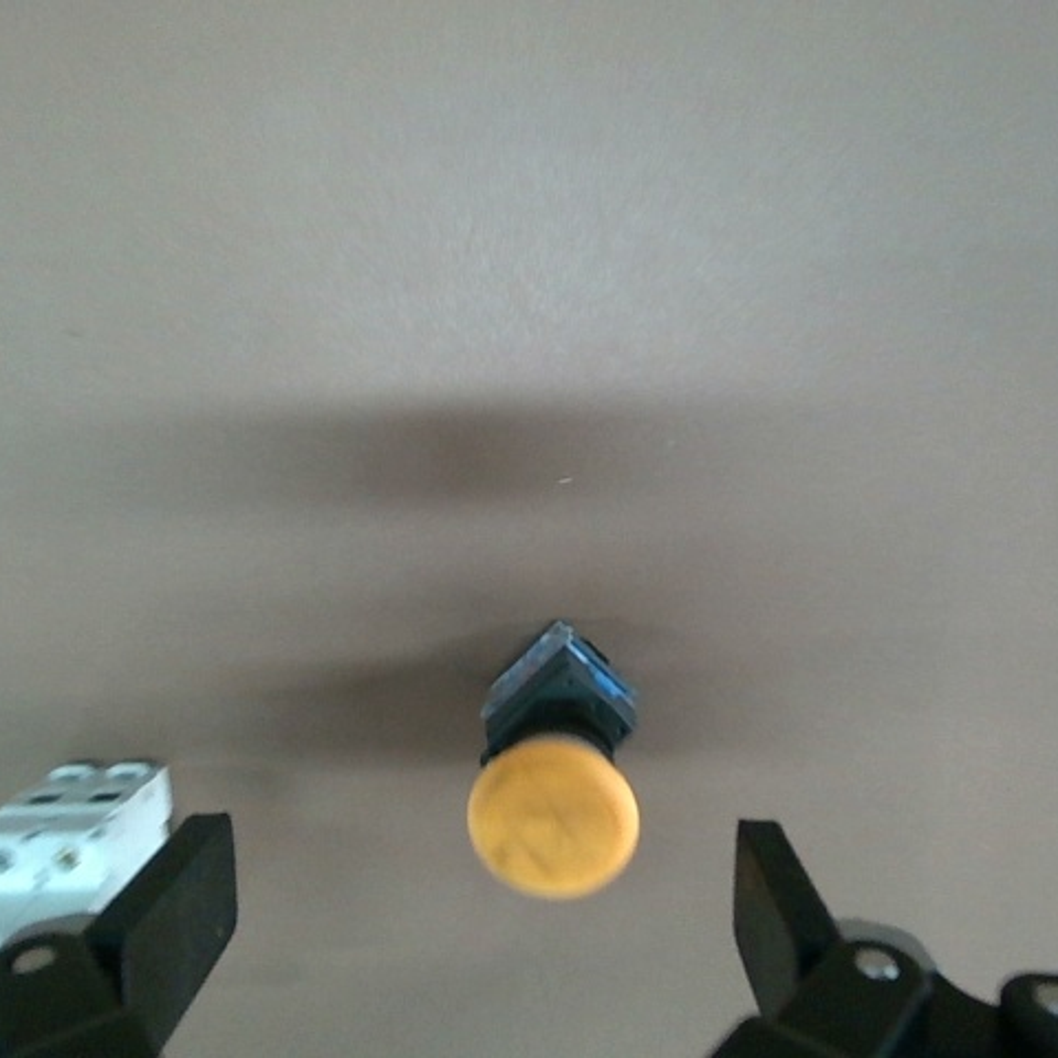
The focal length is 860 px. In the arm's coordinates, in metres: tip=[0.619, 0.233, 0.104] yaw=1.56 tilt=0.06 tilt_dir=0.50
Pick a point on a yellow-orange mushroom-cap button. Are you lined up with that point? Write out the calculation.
Yellow-orange mushroom-cap button: pixel (552, 810)
Going straight down, the gripper lands at: (496, 778)
Gap right in the picture ≈ 0.012 m
Gap up in the picture ≈ -0.007 m
Picture right, in the arm's axes = (cos(yaw), sin(yaw)) = (cos(1.56), sin(1.56)) = (0.011, 1.000)
Picture up, in the arm's axes = (-sin(yaw), cos(yaw)) = (-1.000, 0.011)
Move = gap right * picture right + gap up * picture up = 0.012 * (0.011, 1.000) + (-0.007) * (-1.000, 0.011) = (0.007, 0.012) m
New position = tip + move = (0.619, 0.233) + (0.007, 0.012) = (0.626, 0.245) m
Length of the move = sqrt(0.007^2 + 0.012^2) = 0.014 m
Lined up (within 0.02 m)? 0.014 < 0.02, so yes
